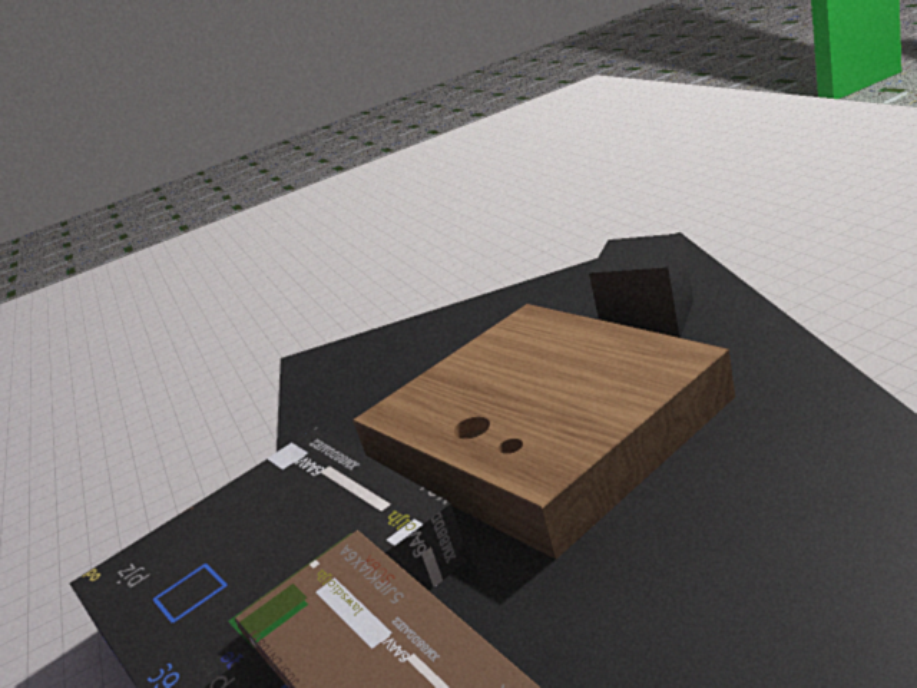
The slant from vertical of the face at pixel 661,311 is 0 degrees.
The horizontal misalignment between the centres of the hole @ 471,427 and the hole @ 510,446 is 27 mm.
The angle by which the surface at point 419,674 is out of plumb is 80 degrees.
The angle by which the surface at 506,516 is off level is 90 degrees.
